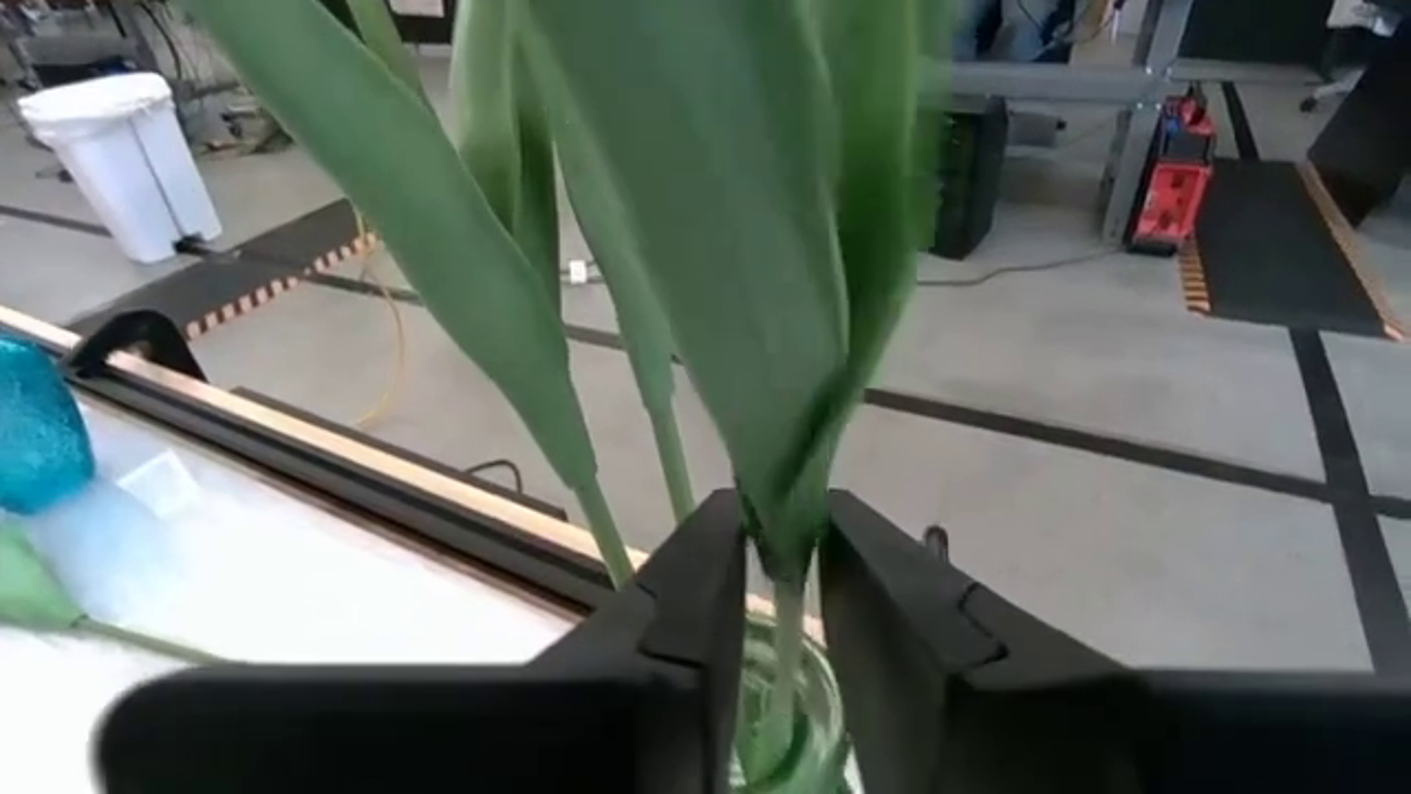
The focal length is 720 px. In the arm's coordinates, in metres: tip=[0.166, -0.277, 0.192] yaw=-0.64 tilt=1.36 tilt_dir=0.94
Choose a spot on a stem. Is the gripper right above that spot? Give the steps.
Stem: at (128, 638)
Where the gripper would land: (783, 524)
Gap right in the picture ≈ -0.300 m
Gap up in the picture ≈ 0.140 m (as if seen from straight overhead; perspective puts the point's pixel below the landing spot)
Picture right, in the arm's axes = (cos(yaw), sin(yaw)) = (cos(-0.64), sin(-0.64)) = (0.802, -0.597)
Picture up, in the arm's axes = (-sin(yaw), cos(yaw)) = (0.597, 0.802)
Move = gap right · picture right + gap up · picture up = -0.300 · (0.802, -0.597) + 0.140 · (0.597, 0.802) = (-0.157, 0.291) m
Goal = tip + move = (0.166, -0.277) + (-0.157, 0.291) = (0.009, 0.014) m
Distance to move = √((-0.157)² + 0.291²) = 0.331 m
Lined up (within 0.02 m)? 0.331 ≥ 0.02, so no
